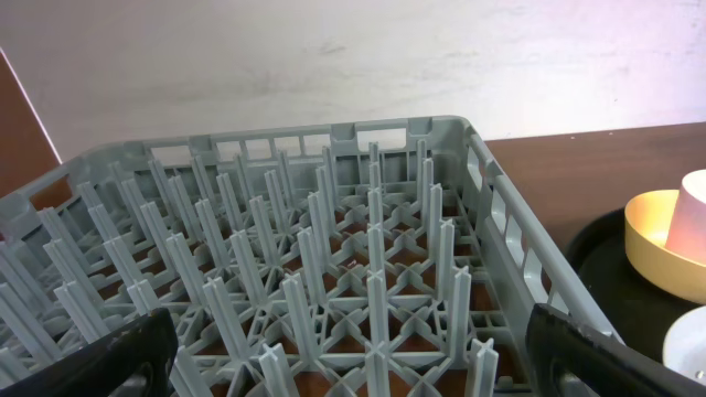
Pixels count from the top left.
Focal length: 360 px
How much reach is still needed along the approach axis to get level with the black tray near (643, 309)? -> Something like 6.0 in.
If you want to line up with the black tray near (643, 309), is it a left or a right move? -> From what I can see, right.
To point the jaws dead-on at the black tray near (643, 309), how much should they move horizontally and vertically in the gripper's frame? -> Go 9.4 in to the right and 5.4 in down.
